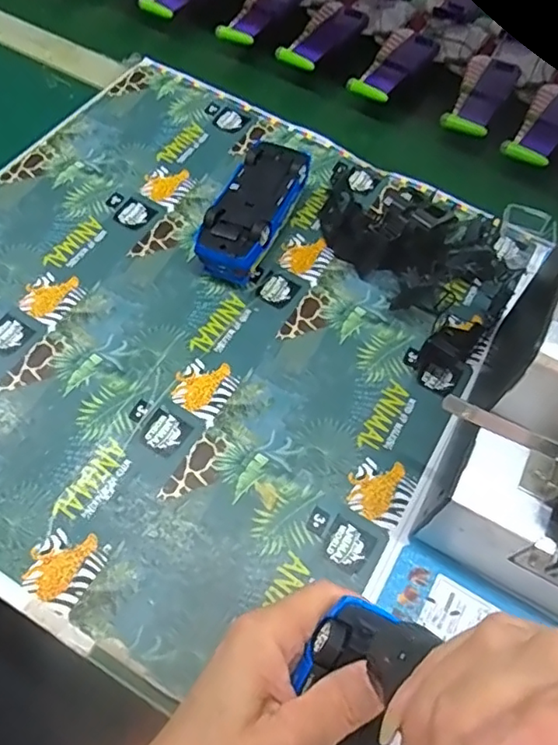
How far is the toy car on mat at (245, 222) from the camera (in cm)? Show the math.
Edge pixels: (288, 147), (213, 277)
True size ≈ 12.0 cm
Size in the image = √((288 - 213)² + (277 - 147)²) = 150 px
Focal length ≈ 570 px
Distance from the camera = focal length × true size / size in the image = 570 × 12.0 / 150 = 45.6 cm
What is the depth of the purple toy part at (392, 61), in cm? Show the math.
Edge pixels: (362, 97), (423, 35)
True size ≈ 8.7 cm
Size in the image = √((423 - 362)² + (97 - 35)²) = 87 px
Distance from the camera = focal length × true size / size in the image = 570 × 8.7 / 87 = 57.0 cm
